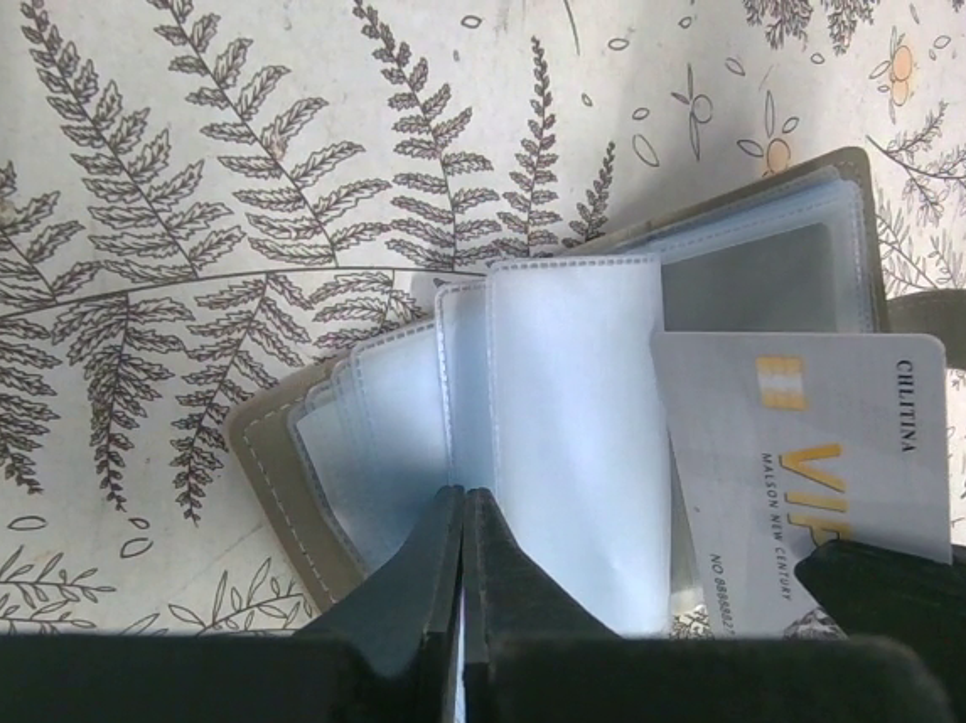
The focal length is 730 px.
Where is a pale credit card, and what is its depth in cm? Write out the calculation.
Location: (806, 413)
Opposite edges: (682, 485), (946, 477)
Size in the image = sqrt((946 - 682)^2 + (485 - 477)^2) = 264 px
True size: about 5.2 cm
Distance from the camera = focal length * true size / size in the image = 730 * 5.2 / 264 = 14.4 cm
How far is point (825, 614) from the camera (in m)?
0.156
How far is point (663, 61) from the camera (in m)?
0.163
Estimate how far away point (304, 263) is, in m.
0.129
